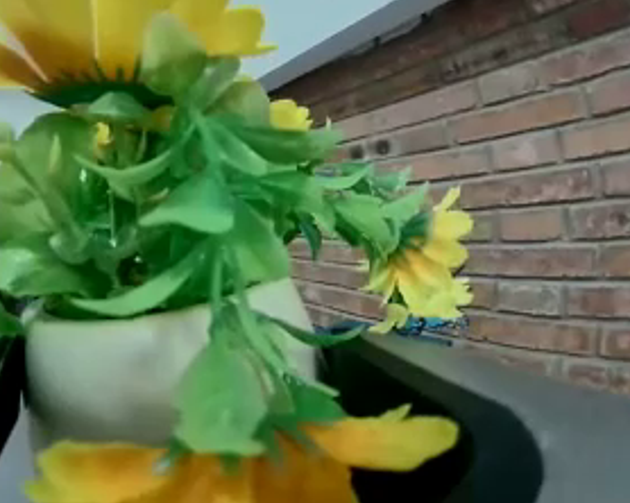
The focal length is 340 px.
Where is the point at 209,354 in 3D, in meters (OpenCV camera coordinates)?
(-0.023, 0.025, 0.080)

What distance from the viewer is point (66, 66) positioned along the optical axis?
6.1 cm

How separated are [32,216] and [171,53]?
0.059m

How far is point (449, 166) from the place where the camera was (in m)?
0.669

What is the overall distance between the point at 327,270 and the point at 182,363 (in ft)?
2.785

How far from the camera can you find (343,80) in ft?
2.602

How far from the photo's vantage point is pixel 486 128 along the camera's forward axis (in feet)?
1.989

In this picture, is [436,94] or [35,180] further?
[436,94]

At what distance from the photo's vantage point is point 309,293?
978mm

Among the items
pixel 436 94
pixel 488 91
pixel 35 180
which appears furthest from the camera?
pixel 436 94

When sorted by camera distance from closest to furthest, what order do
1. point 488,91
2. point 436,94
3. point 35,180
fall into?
point 35,180, point 488,91, point 436,94

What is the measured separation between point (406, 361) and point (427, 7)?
680 mm

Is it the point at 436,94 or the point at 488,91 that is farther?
the point at 436,94

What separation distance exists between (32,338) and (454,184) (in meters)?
0.698

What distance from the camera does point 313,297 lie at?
96.8 cm

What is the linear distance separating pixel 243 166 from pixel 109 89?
0.041 metres

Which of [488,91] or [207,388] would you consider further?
[488,91]

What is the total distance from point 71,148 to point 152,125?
2.3 cm

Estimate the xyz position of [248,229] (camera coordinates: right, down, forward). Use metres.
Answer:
(-0.017, -0.005, 0.090)

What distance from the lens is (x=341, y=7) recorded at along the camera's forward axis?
600 millimetres

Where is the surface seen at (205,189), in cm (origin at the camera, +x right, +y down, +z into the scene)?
(-2.6, -1.5, 7.9)

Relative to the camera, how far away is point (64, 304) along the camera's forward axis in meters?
0.075

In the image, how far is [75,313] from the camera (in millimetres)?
76
